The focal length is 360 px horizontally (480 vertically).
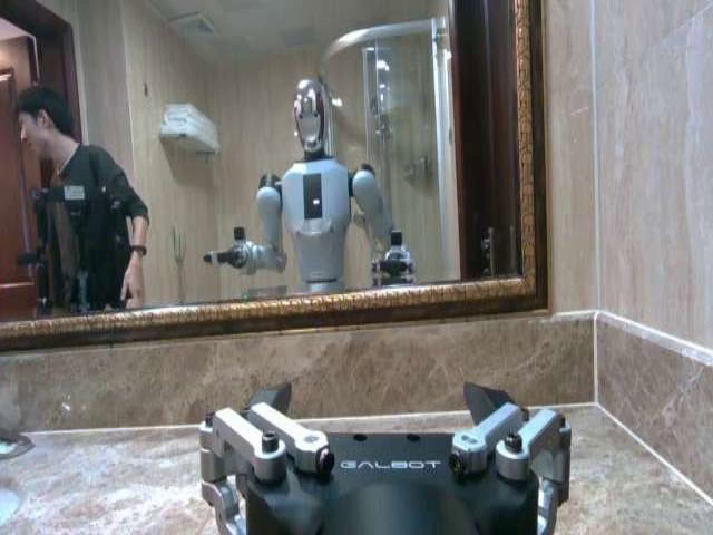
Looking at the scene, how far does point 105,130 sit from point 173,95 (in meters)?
0.58

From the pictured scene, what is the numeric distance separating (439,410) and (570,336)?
253 mm

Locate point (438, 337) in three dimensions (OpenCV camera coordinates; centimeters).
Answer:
(14.4, 8.4, 65.8)

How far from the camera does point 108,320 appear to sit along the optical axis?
0.70 metres

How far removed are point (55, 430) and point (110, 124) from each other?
2.03 m

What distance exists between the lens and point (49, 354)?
0.73 m

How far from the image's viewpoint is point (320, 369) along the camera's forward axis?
0.68 metres

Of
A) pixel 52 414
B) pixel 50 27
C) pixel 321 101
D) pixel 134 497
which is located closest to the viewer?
pixel 134 497

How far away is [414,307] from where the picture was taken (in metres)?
0.65

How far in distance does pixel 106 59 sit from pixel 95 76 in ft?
0.35

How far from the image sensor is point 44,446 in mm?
688

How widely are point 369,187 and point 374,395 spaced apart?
3.159ft

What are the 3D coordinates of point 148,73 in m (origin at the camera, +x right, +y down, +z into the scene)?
(-1.438, -1.038, 2.465)

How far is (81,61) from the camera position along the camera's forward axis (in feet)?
7.45

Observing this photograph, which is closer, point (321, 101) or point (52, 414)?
point (52, 414)

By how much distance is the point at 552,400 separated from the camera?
0.65 meters

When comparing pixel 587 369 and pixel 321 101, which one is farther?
pixel 321 101

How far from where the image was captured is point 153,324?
27.35 inches

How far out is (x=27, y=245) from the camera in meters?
2.17

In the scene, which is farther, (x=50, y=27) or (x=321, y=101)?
(x=50, y=27)

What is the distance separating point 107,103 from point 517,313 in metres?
2.62

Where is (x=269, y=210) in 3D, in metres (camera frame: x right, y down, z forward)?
(-0.386, -0.210, 1.558)

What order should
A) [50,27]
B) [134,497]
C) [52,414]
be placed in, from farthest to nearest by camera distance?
[50,27]
[52,414]
[134,497]
